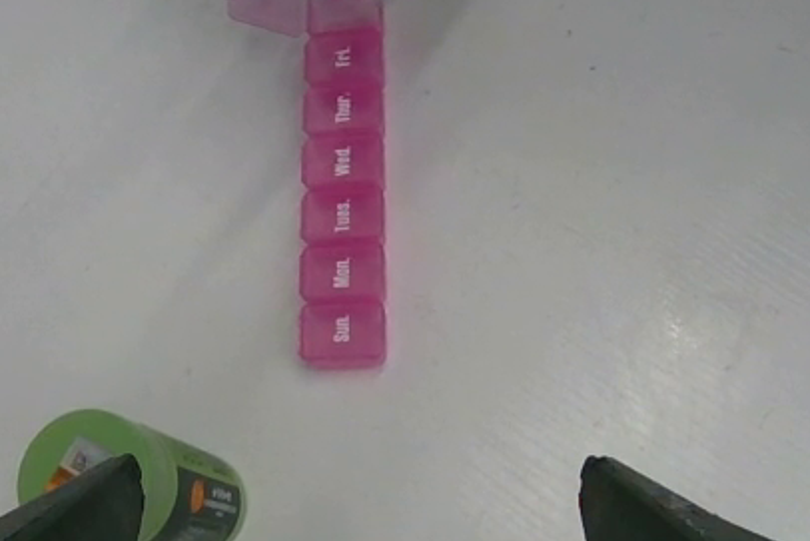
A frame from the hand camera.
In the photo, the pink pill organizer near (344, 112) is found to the left of the gripper.
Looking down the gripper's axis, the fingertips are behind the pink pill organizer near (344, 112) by 25.8 centimetres.
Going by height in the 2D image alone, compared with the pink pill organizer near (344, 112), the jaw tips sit lower.
